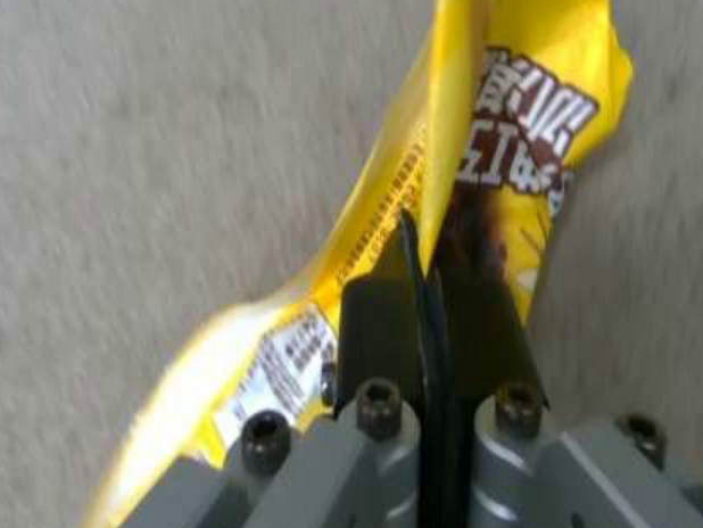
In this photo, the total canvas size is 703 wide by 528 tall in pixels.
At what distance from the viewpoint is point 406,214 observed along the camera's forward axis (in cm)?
14.2

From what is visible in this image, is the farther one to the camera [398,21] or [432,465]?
[398,21]

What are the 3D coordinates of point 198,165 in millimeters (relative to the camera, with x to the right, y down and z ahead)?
(-49, -24, 182)

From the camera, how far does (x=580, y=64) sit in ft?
0.484

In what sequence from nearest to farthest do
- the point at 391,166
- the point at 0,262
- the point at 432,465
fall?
the point at 432,465, the point at 391,166, the point at 0,262

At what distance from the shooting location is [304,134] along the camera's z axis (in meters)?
0.179

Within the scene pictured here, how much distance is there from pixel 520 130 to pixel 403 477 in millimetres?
85

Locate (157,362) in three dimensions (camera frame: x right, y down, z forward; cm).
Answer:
(-5.7, 2.2, 16.7)

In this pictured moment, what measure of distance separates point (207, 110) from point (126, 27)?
0.044m

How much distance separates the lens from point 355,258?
148 millimetres

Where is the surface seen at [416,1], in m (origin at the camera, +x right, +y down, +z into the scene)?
(0.022, -0.065, 0.185)

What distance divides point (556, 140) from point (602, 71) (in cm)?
1.9

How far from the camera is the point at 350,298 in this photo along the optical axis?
0.123 m

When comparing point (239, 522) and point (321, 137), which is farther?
point (321, 137)

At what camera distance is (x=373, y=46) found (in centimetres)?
18.3

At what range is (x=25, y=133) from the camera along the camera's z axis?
0.197 m

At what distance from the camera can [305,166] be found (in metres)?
0.176

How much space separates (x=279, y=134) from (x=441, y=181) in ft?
0.238

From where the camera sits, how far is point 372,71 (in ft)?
0.593

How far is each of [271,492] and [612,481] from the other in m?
0.046

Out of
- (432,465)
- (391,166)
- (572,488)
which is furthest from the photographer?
(391,166)

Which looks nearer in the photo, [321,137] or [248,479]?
[248,479]

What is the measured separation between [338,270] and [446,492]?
0.194 feet
